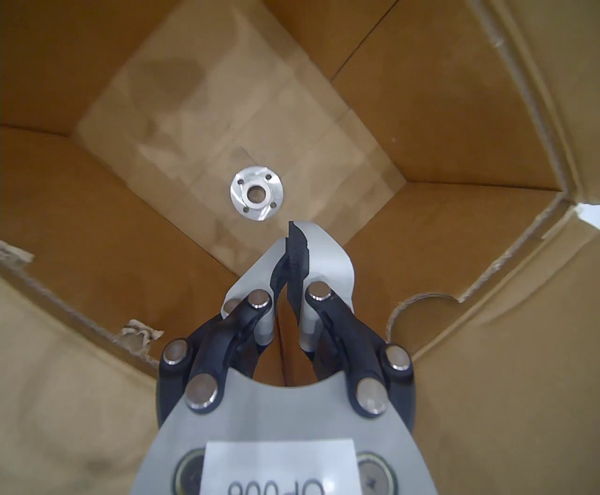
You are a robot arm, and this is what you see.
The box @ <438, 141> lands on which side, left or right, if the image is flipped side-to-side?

left

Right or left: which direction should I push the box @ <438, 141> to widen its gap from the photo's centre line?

right

